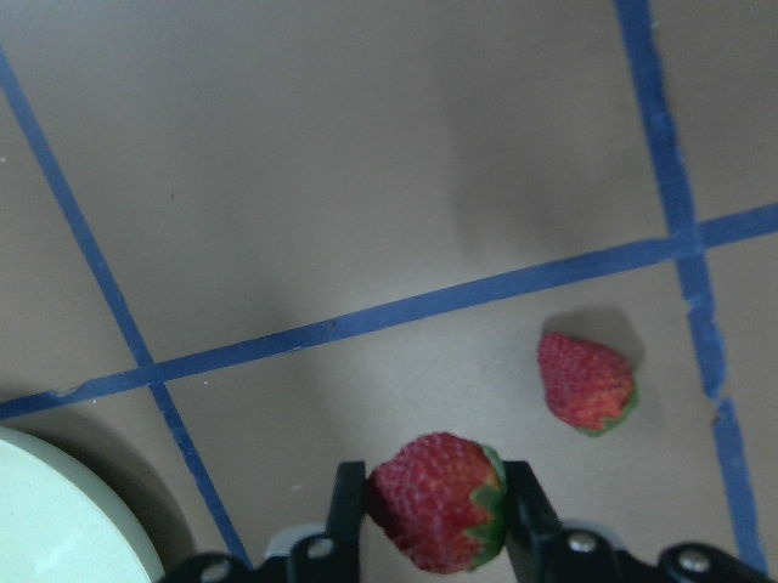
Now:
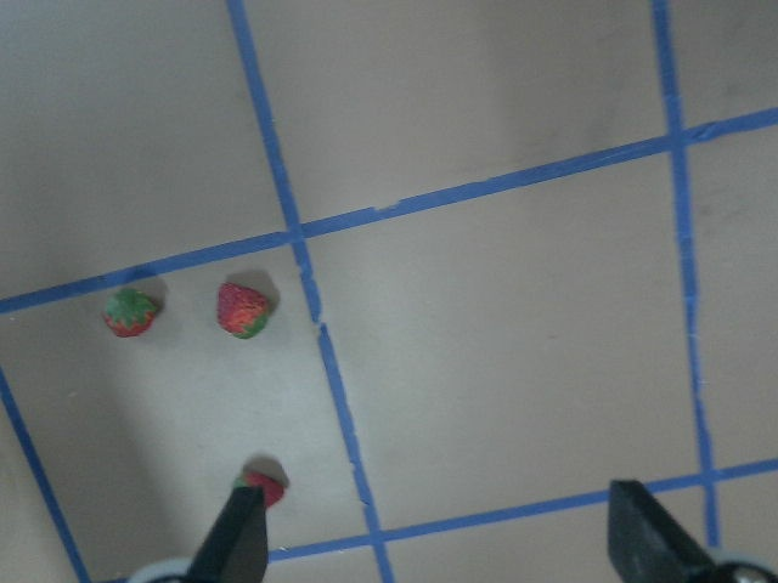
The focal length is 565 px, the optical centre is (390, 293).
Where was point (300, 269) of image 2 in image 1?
[691, 305]
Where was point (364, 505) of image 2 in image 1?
out of view
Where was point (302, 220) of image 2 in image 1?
[701, 216]
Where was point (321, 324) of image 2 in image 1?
[722, 401]
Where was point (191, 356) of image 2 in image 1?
hidden
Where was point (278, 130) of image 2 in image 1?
[669, 42]
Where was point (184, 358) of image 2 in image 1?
hidden
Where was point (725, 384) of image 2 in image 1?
out of view
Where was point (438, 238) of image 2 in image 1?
out of view
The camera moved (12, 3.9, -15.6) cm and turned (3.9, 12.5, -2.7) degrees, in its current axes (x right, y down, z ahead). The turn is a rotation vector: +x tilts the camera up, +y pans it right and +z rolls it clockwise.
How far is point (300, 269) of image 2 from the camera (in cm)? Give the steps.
In image 1: (691, 305)
Lens distortion: small
Without the rotation = (691, 305) rotated by (-3.9, -12.5, 2.7) degrees = (546, 351)
Shift in x = 546 - 300 = 246 px
Pixels from centre = 546 - 390 = 156 px
Depth = (focal length * move right - pixels from centre * move ahead) / shift = (565 * 12 - 156 * (-15.6)) / 246 = (6780 - (-2433.6)) / 246 = 9213.6 / 246 = 37.5 cm
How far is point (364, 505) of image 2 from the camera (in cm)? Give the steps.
In image 1: out of view, so can't triangulate
Estimated depth: about 41.7 cm
